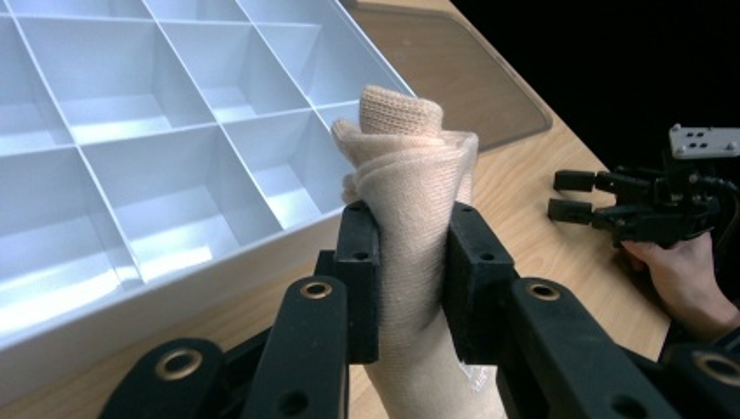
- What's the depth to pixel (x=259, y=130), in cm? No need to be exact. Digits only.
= 22
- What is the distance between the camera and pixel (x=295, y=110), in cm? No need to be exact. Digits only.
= 22
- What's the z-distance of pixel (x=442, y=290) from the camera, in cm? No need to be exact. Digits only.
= 9
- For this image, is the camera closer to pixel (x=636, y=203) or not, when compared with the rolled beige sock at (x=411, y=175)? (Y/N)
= N
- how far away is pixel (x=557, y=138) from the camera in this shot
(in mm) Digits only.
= 515
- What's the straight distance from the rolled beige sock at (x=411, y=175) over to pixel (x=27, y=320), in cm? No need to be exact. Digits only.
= 18
